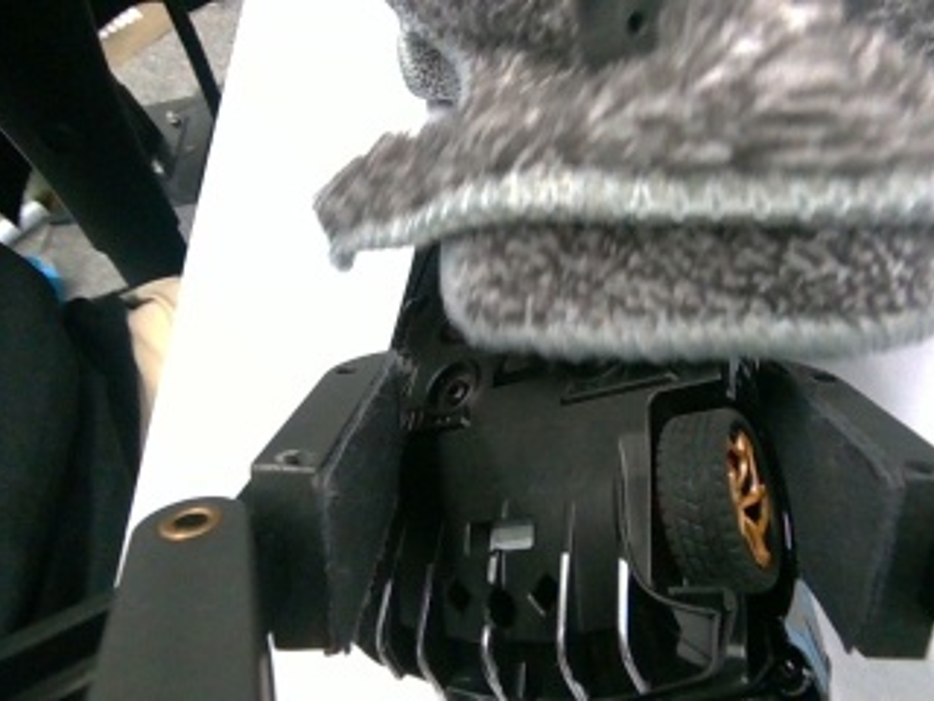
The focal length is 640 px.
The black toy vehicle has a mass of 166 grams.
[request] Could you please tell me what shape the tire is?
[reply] The tire is round.
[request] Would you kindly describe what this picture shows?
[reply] A gripper's black jaws are around the underside of a black toy vehicle with a gold-rimmed wheel, next to a fuzzy grey plush item on a white table.
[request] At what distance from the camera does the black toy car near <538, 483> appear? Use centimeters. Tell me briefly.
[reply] Close to 8.0 centimetres.
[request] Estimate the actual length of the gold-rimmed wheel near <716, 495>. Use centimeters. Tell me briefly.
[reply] I make the gold-rimmed wheel near <716, 495> about 1.9 centimetres.
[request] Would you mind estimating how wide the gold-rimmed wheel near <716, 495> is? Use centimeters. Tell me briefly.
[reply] About 1.3 centimetres across.
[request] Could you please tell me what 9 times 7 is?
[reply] It is 63.
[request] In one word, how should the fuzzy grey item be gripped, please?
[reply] Gently
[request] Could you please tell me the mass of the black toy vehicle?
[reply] The black toy vehicle has a mass of 166 grams.
